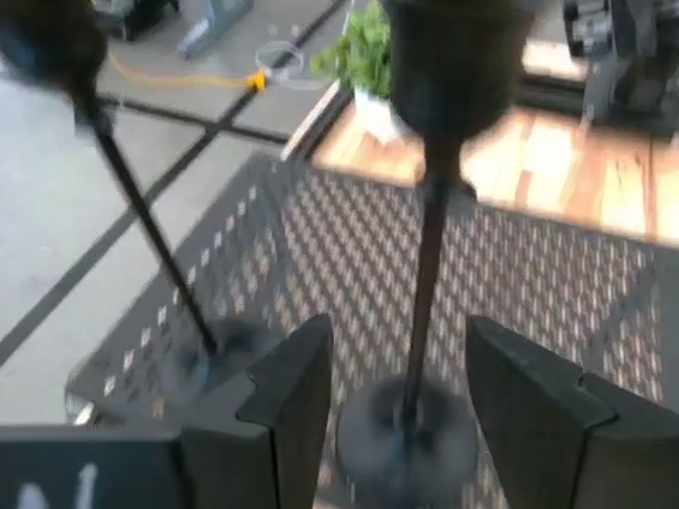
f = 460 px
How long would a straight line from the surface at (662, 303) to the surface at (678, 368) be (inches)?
Close to 1.6 in.

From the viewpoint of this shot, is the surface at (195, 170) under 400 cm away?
yes

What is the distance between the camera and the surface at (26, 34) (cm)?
About 10.5 cm from the camera.

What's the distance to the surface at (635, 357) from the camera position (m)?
Roughly 0.237 m.

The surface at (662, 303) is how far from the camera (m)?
The camera is 0.256 m from the surface at (662, 303).

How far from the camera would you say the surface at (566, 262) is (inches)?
Roughly 11.0 in.

